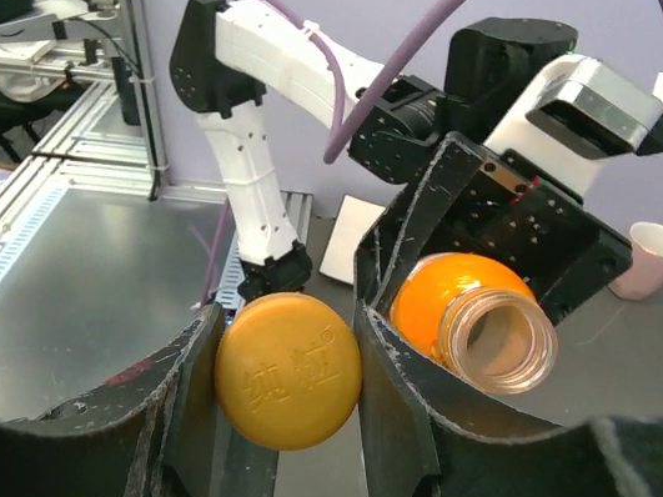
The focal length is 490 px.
(1) whether pixel (171,94) is farther from the viewer than pixel (588,73)
Solution: Yes
(2) Which sits further from the lens, pixel (170,487) or pixel (4,73)?
Solution: Pixel (4,73)
(3) Let me know the depth of pixel (312,108).
Solution: 16.5 in
(4) Pixel (149,172) — depth?
Solution: 38.0 in
(5) What is the depth value of pixel (185,130)?
Solution: 34.1 in
(6) how far apart pixel (185,130) and pixel (588,73)
Solution: 30.2 in
